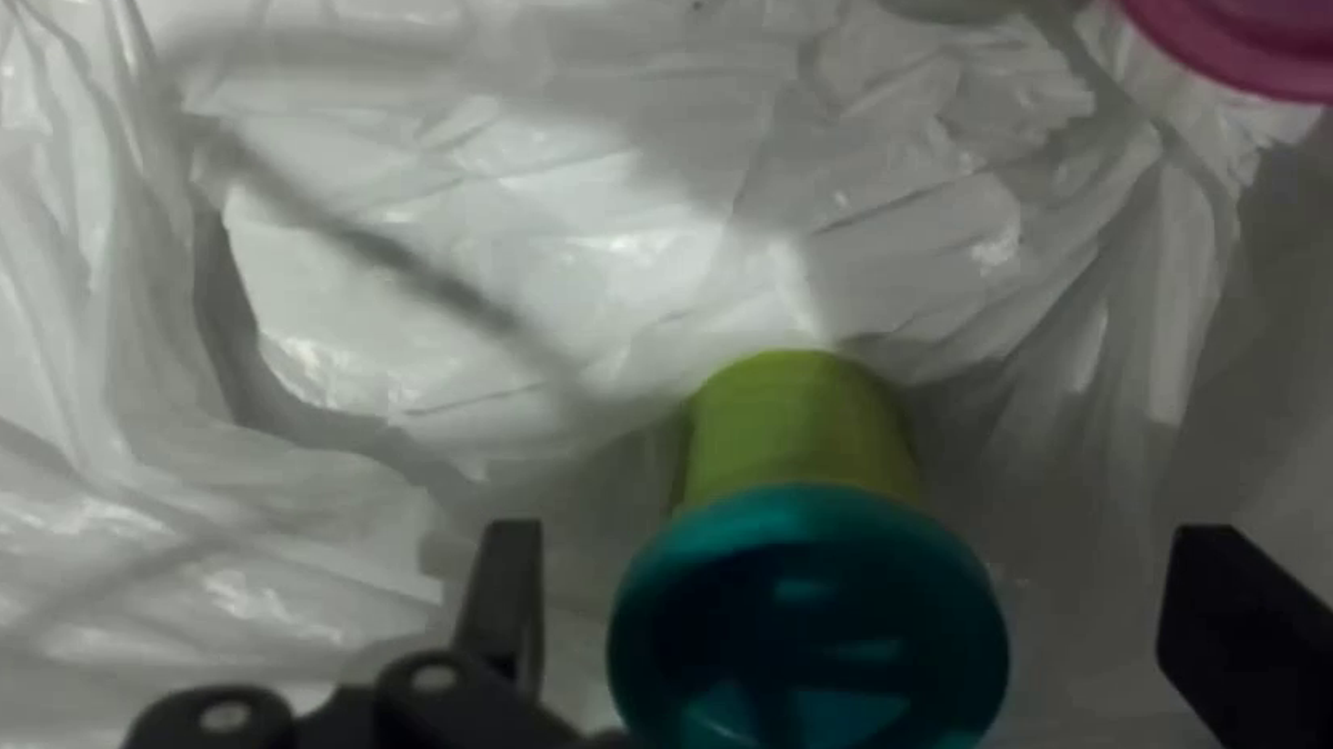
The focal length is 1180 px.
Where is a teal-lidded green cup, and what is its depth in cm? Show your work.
Pixel: (809, 619)
Edges: (612, 692), (932, 518)
Span in pixels = √((932 - 612)² + (692 - 518)²) = 364 px
Physical span ≈ 4.6 cm
Distance = focal length · physical span / span in pixels = 1180 · 4.6 / 364 = 14.9 cm
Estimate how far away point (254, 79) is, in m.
0.165
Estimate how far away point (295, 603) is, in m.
0.165
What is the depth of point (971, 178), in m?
0.164
